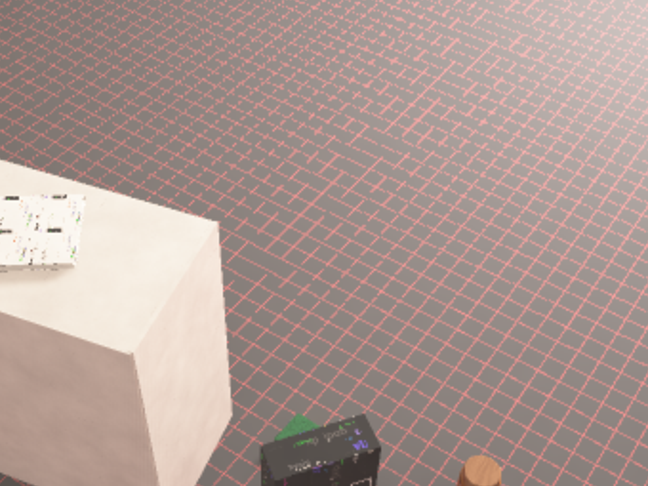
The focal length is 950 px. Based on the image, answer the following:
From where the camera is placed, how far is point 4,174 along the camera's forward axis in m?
1.339

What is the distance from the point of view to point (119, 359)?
113.6 cm

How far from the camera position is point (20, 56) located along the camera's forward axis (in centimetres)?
233.0

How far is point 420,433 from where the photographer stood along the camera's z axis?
1.598 m

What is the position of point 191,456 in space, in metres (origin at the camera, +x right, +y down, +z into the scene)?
(-0.206, 0.332, 1.451)

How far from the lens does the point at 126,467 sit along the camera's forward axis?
1333mm

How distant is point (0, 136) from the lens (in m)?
2.117

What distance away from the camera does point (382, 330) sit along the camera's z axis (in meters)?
1.756

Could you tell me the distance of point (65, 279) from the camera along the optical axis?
1202 mm

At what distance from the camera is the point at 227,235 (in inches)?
75.54

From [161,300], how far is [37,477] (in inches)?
19.29

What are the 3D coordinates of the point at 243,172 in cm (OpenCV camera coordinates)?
(-17.5, -15.1, 205.4)

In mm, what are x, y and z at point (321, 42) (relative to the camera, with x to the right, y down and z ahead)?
(-8, -495, 2403)
